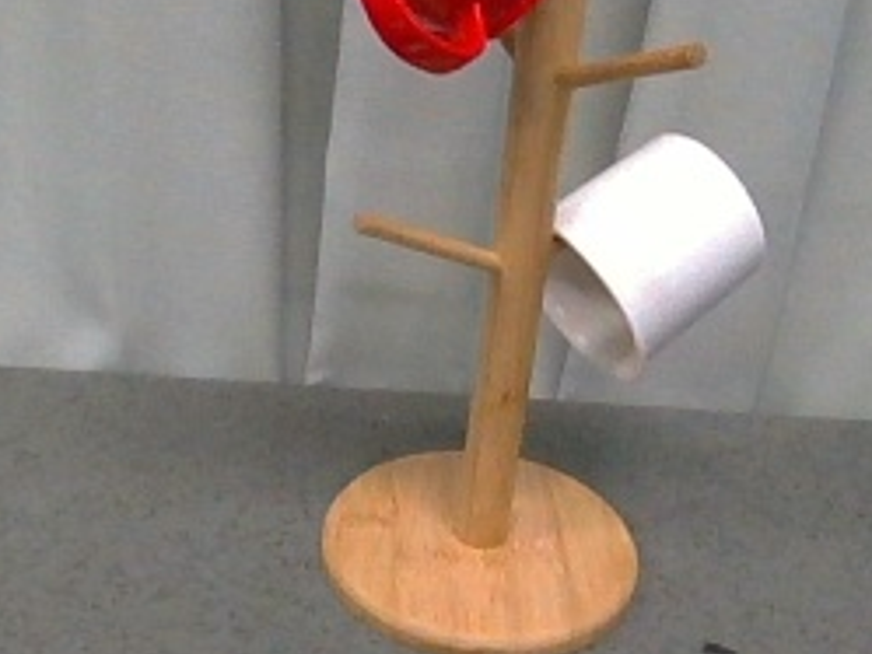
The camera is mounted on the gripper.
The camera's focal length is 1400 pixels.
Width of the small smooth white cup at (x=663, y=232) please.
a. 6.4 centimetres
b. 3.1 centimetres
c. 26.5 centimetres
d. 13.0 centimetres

a

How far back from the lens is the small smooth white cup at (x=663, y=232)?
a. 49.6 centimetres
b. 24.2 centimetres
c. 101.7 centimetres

a

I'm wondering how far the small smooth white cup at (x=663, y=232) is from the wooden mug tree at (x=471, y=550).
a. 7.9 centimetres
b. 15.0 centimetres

b

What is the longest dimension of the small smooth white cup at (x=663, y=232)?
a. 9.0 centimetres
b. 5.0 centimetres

a

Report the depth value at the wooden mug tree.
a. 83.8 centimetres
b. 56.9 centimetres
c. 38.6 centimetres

b

